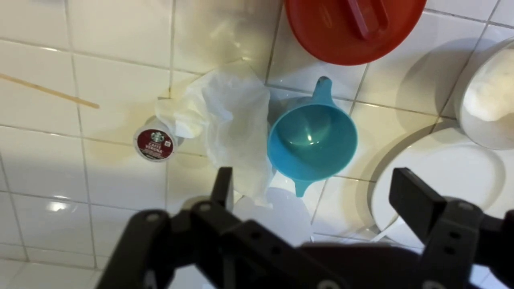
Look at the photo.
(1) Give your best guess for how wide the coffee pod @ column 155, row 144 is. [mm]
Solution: 46 millimetres.
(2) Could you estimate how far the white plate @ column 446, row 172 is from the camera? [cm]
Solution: 40.0 centimetres.
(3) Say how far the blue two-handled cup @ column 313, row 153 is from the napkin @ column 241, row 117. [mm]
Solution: 102 millimetres.
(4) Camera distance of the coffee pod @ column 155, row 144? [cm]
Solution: 33.6 centimetres.
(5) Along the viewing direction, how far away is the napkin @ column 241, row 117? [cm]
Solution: 37.1 centimetres.
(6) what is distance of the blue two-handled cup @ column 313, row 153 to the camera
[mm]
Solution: 372 millimetres.
